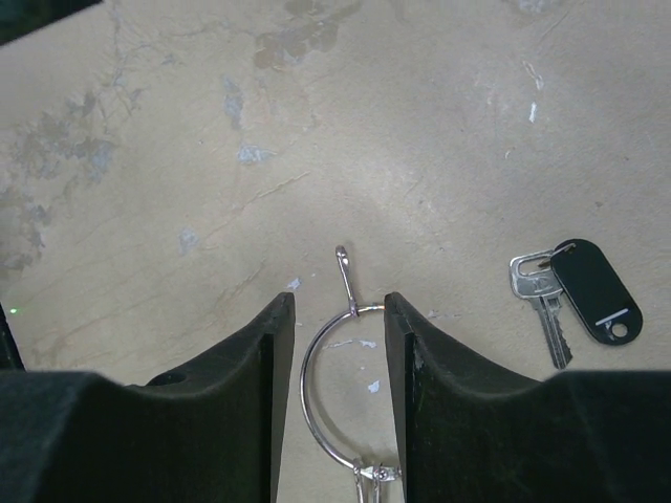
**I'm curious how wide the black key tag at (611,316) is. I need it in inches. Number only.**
0.9

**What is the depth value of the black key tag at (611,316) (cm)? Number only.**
17.5

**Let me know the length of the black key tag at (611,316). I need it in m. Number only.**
0.049

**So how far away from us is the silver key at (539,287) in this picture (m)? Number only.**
0.188

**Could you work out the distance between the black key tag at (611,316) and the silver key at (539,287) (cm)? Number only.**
3.1

